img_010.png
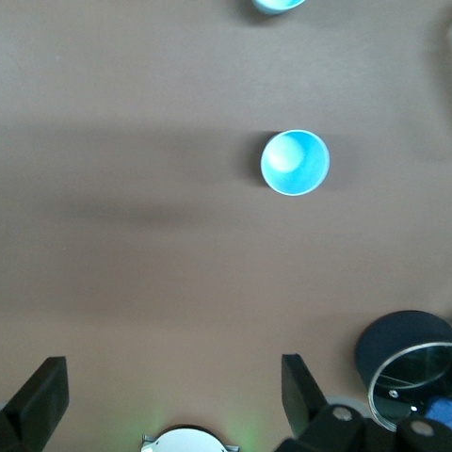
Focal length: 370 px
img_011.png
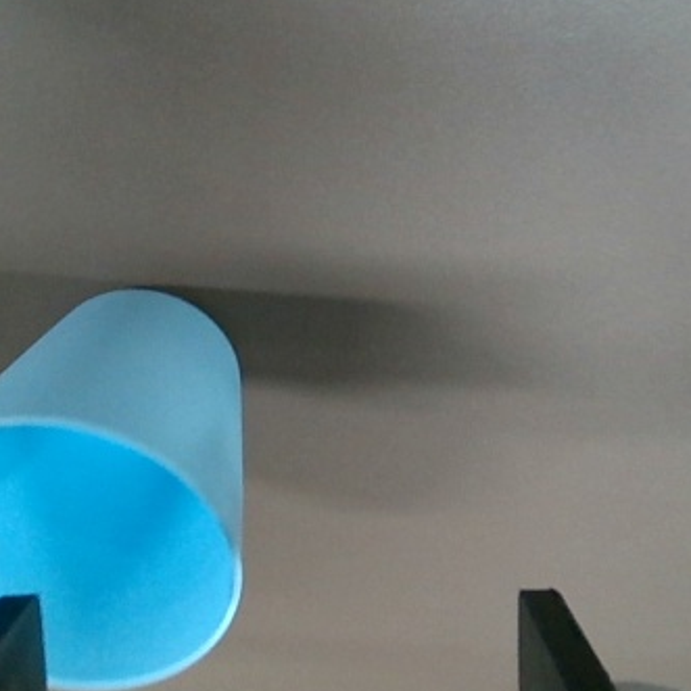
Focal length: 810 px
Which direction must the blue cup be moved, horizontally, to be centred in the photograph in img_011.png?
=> right
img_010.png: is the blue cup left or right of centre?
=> right
